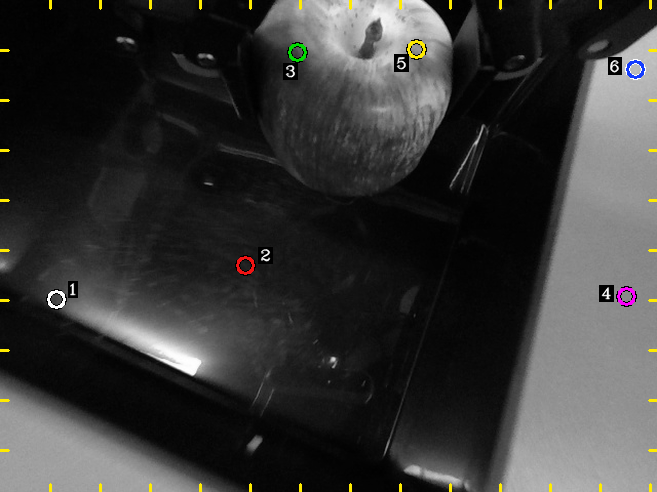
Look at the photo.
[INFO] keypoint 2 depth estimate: 23 centimetres
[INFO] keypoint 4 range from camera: 23 centimetres
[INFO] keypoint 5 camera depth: 12 centimetres
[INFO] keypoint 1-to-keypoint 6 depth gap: 8 centimetres
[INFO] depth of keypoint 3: 12 centimetres
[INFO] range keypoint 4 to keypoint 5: 21 centimetres
